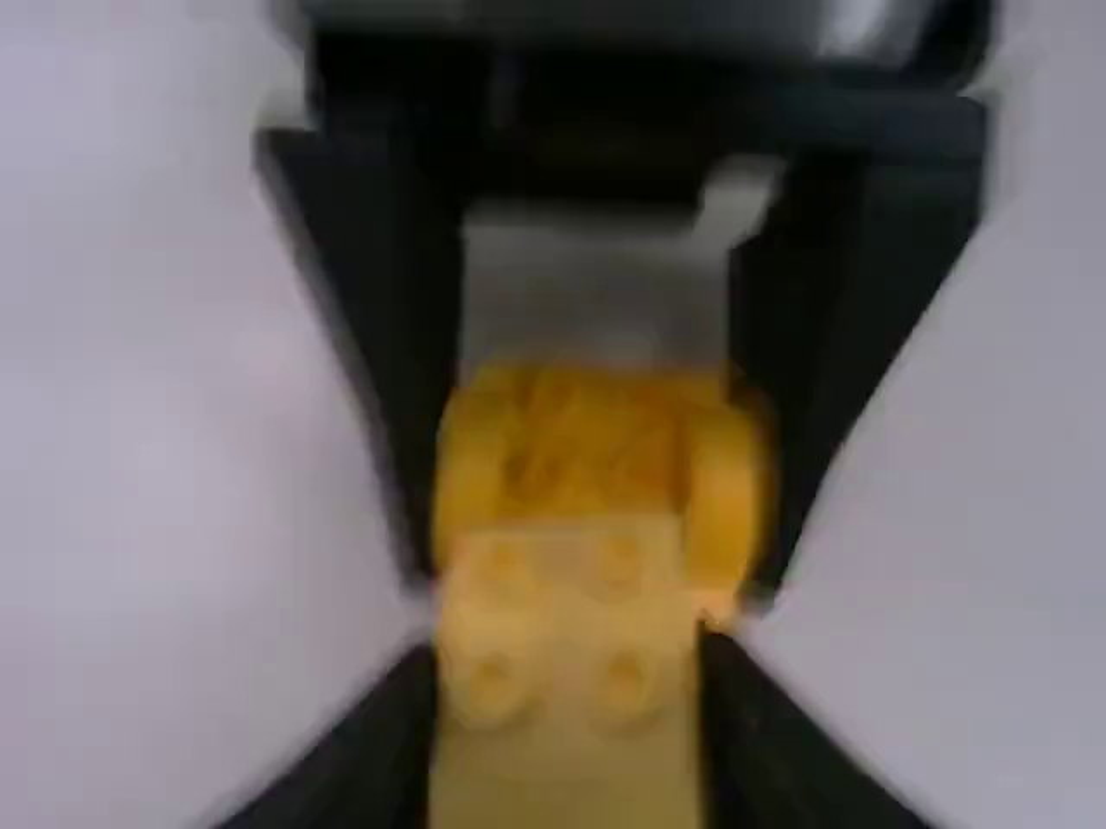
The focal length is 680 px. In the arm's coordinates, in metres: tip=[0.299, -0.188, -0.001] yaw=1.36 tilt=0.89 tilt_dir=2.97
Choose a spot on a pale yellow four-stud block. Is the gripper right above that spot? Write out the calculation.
Pale yellow four-stud block: at (562, 665)
Where the gripper would land: (571, 665)
Offset right in the image ≈ -0.001 m
Offset up in the image ≈ -0.001 m
Image right, in the arm's axes = (cos(yaw), sin(yaw)) = (cos(1.36), sin(1.36)) = (0.209, 0.978)
Image up, in the arm's axes = (-sin(yaw), cos(yaw)) = (-0.978, 0.209)
Move = offset right × image right + offset up × image up = -0.001 × (0.209, 0.978) + (-0.001) × (-0.978, 0.209) = (0.001, -0.001) m
Goal = tip + move = (0.299, -0.188) + (0.001, -0.001) = (0.300, -0.189) m
Distance to move = √(0.001² + (-0.001)²) = 0.001 m
Lined up (within 0.02 m)? 0.001 < 0.02, so yes
